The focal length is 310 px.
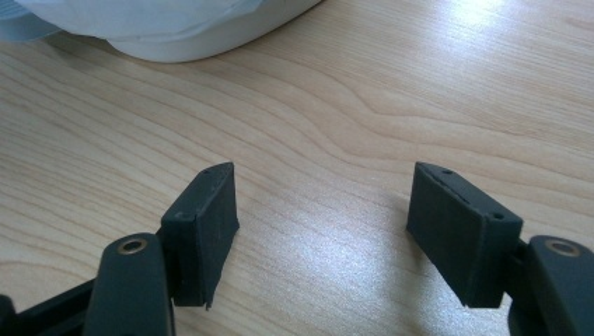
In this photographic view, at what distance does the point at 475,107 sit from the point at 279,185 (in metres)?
0.09

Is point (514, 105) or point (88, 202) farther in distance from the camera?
point (514, 105)

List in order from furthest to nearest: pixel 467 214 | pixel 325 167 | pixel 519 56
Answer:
pixel 519 56
pixel 325 167
pixel 467 214

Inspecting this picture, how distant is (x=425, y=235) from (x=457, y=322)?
3.2 cm

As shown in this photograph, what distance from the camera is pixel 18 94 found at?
0.14 m

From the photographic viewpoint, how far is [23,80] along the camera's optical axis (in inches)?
5.61

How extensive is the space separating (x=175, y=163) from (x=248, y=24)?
0.07 meters

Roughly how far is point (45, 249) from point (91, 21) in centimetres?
8.2

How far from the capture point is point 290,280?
0.10 m

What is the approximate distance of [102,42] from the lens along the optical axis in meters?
0.15

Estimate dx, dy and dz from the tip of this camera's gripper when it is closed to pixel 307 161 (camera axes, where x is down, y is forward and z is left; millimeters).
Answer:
(-9, 7, 5)

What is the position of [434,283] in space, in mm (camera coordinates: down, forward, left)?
(37, 96, -44)

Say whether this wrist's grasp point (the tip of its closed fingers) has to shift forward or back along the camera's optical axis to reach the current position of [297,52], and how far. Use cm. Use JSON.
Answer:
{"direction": "forward", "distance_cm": 3.8}

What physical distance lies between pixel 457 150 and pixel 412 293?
0.06 meters

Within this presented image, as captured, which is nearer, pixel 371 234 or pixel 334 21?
pixel 371 234

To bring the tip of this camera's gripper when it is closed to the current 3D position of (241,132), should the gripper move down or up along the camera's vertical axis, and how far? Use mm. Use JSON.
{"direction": "up", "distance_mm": 21}

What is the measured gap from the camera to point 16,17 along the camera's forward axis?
0.12 metres

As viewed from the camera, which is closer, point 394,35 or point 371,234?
point 371,234

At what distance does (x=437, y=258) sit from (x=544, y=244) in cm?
2.3

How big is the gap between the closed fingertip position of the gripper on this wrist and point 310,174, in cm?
0.7

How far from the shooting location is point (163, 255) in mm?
65

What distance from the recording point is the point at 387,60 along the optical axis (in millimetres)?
147

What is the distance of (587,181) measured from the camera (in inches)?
4.50

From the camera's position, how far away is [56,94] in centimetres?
13.8

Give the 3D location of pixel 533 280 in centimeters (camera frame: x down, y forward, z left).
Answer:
(2.1, 5.6, -4.3)

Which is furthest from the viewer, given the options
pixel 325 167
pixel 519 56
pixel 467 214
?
pixel 519 56

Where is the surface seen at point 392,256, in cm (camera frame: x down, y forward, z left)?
(2.9, 10.0, -3.2)
